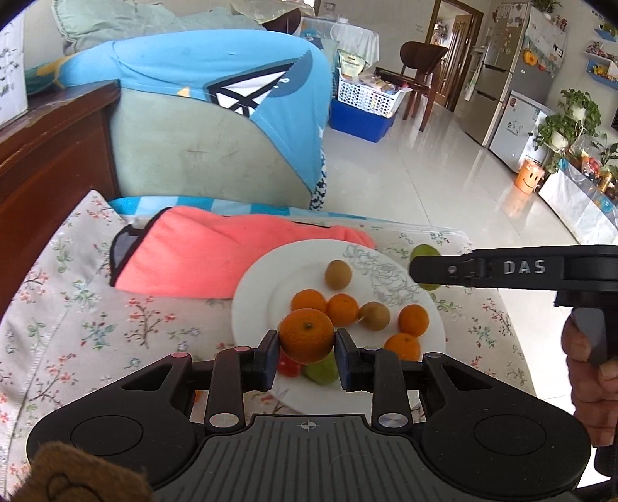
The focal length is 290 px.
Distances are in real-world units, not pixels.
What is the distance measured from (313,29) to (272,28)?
0.517 m

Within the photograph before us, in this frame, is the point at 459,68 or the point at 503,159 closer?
the point at 503,159

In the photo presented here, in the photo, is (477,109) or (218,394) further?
(477,109)

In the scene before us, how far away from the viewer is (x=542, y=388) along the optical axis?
0.641 metres

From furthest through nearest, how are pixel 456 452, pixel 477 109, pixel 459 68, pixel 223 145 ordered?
pixel 459 68, pixel 477 109, pixel 223 145, pixel 456 452

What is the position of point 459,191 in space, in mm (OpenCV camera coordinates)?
(833, -418, 1413)

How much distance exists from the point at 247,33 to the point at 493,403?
400 mm

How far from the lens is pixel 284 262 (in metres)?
0.300

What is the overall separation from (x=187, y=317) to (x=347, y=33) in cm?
244.4

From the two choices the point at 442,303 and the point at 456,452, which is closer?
the point at 456,452

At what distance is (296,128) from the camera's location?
0.337m

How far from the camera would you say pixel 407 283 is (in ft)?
1.017

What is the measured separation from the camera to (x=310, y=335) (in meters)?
0.139

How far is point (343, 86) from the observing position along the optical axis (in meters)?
1.489

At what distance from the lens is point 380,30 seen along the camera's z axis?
3.131 m

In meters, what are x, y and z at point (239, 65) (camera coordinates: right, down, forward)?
(-0.084, -0.242, 0.277)

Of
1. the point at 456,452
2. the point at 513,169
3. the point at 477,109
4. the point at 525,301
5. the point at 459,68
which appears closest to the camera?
the point at 456,452

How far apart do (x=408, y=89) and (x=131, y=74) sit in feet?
5.403

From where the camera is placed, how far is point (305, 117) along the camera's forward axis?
32.9cm

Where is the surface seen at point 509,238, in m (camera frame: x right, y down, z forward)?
(0.988, -0.139, 1.176)

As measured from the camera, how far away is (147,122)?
0.321 m

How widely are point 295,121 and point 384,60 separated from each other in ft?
11.897

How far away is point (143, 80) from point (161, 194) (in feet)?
0.604
